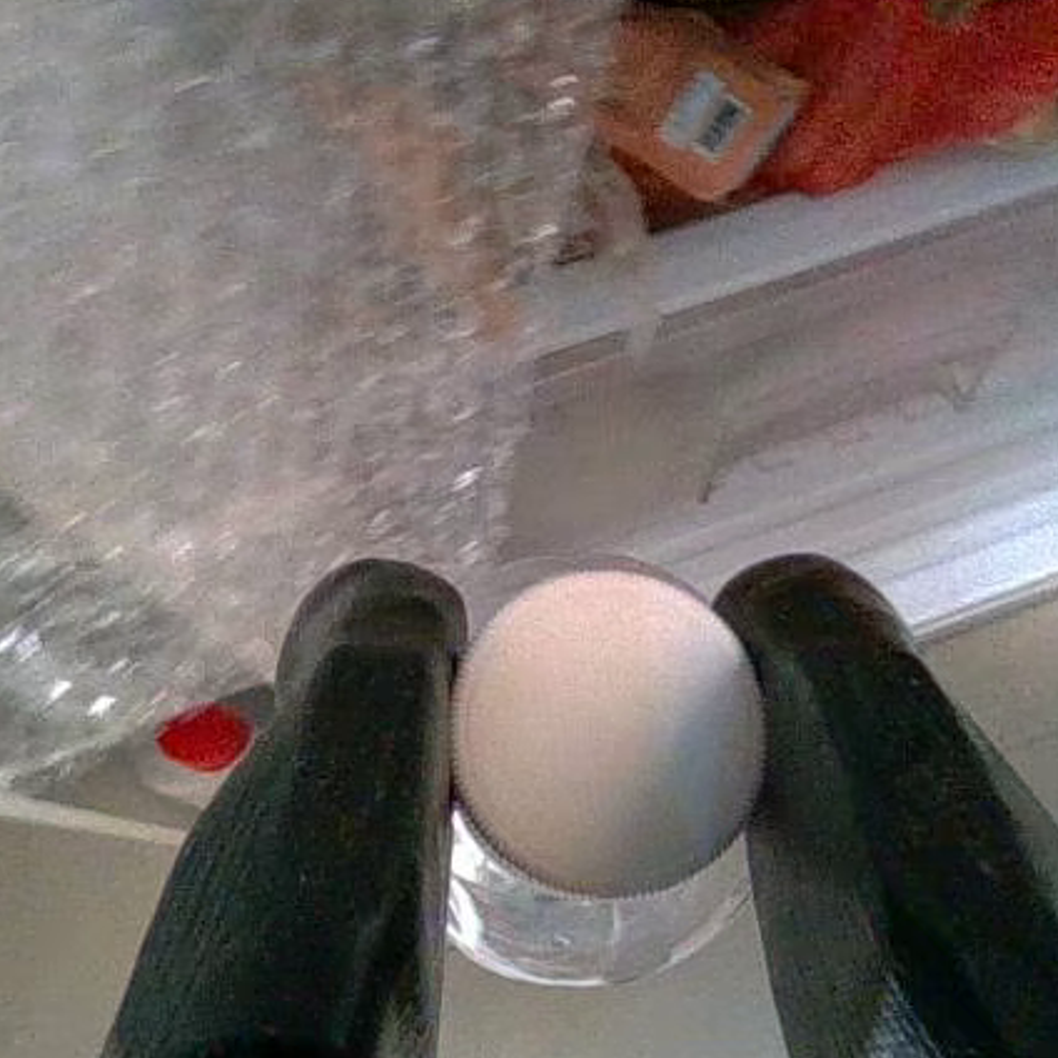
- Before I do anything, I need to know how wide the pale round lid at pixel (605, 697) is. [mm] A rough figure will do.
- 25 millimeters
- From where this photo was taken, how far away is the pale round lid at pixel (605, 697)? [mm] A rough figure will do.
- 85 millimeters
